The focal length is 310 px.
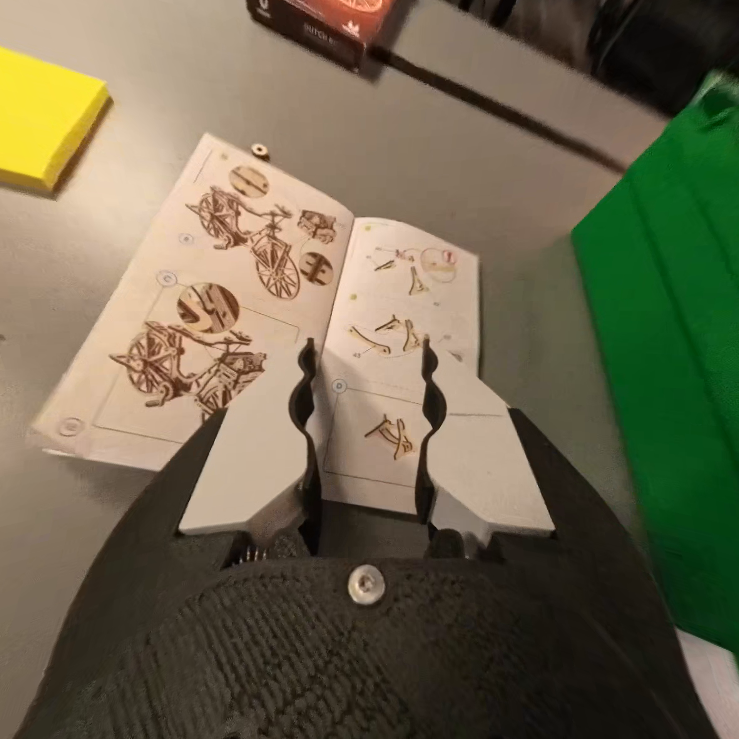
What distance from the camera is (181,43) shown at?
0.209m

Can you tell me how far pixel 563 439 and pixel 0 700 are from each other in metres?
0.248

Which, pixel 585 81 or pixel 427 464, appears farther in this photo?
pixel 585 81

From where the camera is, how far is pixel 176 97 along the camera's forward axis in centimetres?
19.1

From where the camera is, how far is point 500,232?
23.4 cm

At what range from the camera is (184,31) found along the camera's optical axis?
213 millimetres

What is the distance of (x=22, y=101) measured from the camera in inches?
6.03

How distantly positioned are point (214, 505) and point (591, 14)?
4.588 meters

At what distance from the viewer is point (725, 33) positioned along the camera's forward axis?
1.175 metres

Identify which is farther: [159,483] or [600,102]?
[600,102]

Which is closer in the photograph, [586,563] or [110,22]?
[586,563]

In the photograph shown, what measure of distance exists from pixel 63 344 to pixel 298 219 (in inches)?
5.07

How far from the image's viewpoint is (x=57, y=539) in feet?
0.354

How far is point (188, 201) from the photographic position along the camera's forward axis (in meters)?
0.168

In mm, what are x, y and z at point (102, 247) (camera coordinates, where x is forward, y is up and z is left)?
(147, 58, 126)

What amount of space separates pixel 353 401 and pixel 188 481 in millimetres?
89

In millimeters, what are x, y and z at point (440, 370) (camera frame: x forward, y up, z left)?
(110, 0, -25)
